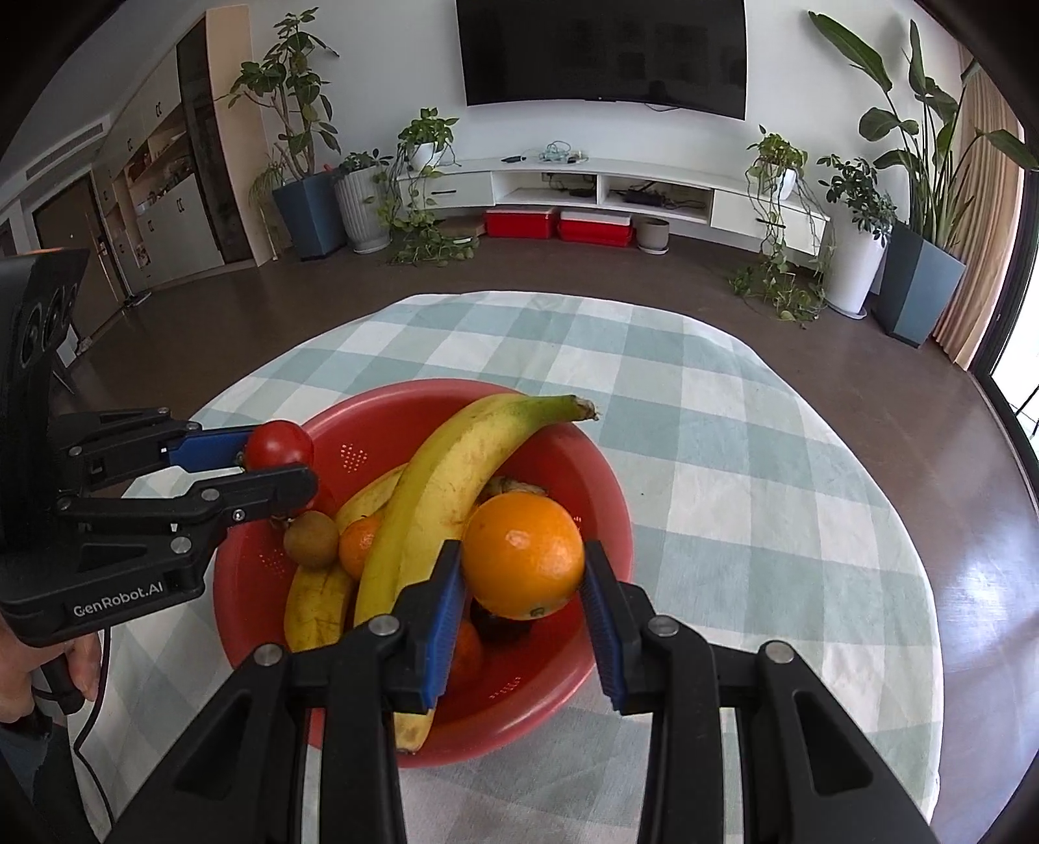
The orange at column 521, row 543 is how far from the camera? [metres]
0.101 m.

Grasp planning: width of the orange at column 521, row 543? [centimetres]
3.3 cm.

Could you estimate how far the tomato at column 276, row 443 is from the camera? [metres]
0.141 m.

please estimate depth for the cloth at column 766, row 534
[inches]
8.0 in.

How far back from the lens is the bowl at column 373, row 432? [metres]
0.224 m.

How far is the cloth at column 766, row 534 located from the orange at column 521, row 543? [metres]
0.180 m.

